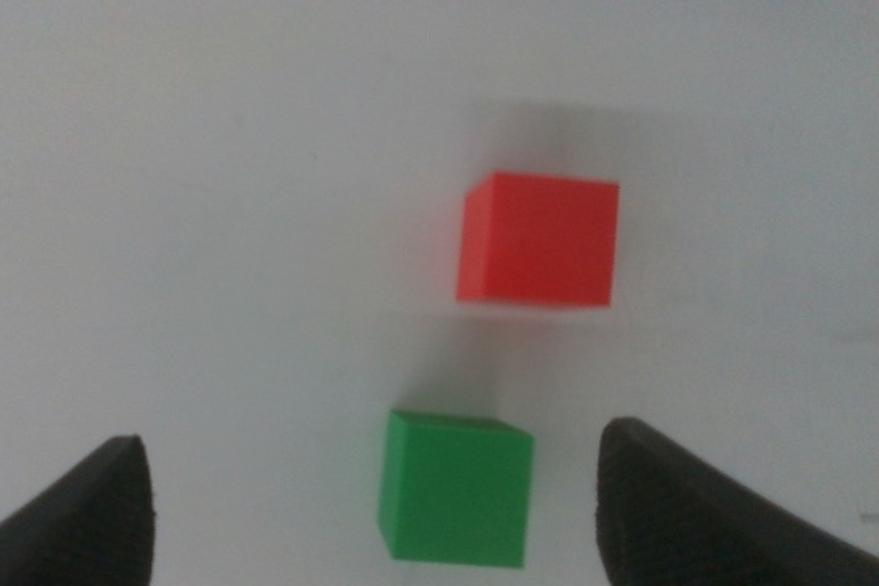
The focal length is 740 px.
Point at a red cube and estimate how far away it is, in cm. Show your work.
Position in the image: (537, 238)
Opposite edges: (532, 307), (542, 174)
Apparent span = √((542 − 532)² + (307 − 174)²) = 133 px
True span ≈ 5.1 cm
Distance from the camera = focal length × true span ÷ apparent span = 740 × 5.1 ÷ 133 = 28.4 cm
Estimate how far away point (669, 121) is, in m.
0.344
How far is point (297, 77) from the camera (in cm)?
33.3
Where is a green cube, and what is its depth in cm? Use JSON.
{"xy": [456, 487], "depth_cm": 27.1}
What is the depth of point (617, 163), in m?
0.341
